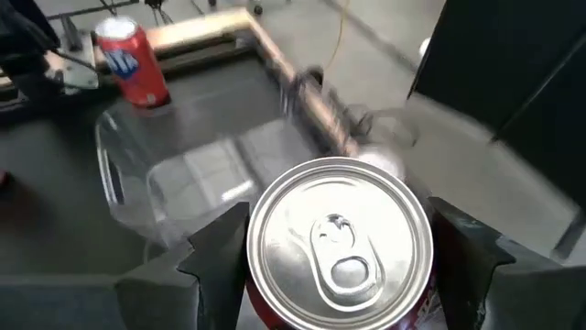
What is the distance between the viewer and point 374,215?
94 mm

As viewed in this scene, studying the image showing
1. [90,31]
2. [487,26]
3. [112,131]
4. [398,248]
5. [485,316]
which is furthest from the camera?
[487,26]

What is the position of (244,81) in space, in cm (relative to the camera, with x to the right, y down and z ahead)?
(-9.9, -16.0, 54.9)

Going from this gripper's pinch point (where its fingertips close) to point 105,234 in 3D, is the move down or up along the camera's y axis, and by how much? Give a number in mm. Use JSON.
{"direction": "down", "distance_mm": 64}

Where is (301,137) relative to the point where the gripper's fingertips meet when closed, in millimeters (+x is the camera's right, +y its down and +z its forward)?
(-4, -67, 359)

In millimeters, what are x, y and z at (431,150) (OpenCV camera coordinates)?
(712, -90, 1574)

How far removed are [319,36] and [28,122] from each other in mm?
2080

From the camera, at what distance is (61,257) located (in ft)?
1.145

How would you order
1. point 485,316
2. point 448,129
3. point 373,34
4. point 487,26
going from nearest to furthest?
point 485,316 < point 487,26 < point 448,129 < point 373,34

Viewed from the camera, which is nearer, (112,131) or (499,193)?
(112,131)

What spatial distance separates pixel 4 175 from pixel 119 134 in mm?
199

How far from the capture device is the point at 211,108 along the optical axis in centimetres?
50.4

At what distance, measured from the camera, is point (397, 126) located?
1.677 m

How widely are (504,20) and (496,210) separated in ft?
2.753

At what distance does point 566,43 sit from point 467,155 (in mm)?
600

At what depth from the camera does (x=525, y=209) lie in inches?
53.88

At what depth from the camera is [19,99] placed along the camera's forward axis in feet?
1.559

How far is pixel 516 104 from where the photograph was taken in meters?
1.449

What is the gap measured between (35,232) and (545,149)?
181.5cm

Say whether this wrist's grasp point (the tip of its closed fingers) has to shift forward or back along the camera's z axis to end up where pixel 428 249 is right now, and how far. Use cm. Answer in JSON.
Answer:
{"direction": "back", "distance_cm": 2.5}

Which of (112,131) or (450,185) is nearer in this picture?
(112,131)

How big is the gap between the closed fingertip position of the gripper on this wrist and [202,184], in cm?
33.3

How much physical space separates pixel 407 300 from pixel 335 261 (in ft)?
0.072

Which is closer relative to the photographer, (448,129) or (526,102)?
(526,102)

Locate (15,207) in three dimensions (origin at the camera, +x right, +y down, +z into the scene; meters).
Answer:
(-0.368, 0.052, 0.384)

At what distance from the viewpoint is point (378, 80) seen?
6.330 ft

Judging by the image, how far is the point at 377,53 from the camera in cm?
211.3
